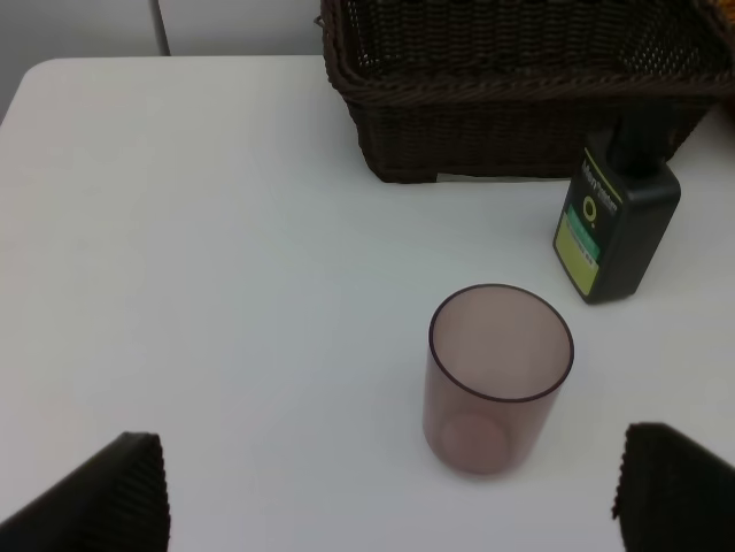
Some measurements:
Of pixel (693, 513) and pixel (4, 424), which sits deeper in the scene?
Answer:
Pixel (4, 424)
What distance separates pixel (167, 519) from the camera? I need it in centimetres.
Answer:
~12.2cm
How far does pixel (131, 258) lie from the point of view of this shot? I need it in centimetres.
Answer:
~47.8cm
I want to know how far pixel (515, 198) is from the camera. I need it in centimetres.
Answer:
~53.0cm
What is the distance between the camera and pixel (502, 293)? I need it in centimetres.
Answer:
~35.4cm
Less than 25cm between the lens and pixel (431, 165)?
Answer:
No
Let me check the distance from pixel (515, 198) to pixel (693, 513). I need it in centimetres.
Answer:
~44.6cm
